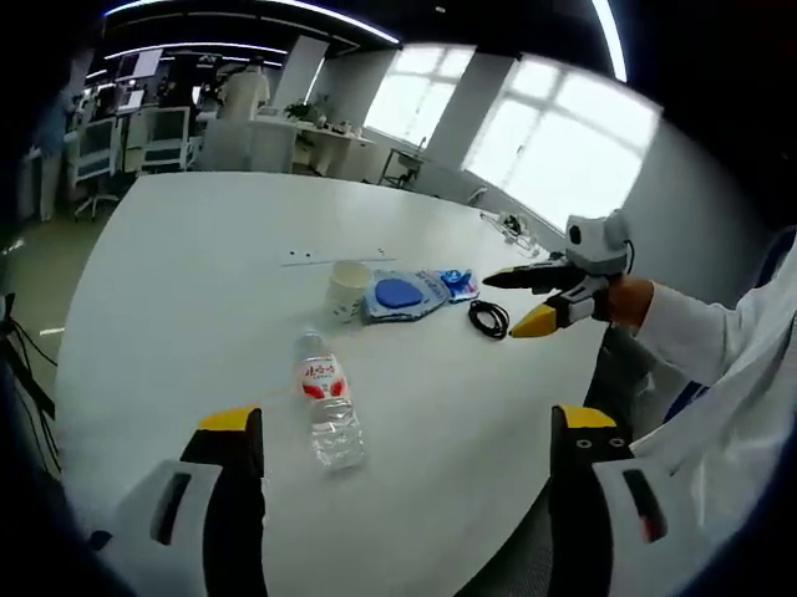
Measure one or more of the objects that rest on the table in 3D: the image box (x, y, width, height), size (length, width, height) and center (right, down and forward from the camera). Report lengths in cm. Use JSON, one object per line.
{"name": "clear plastic bottle", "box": [295, 331, 70, 139], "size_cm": [15.5, 4.7, 5.6], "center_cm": [-8.6, 11.2, 26.9]}

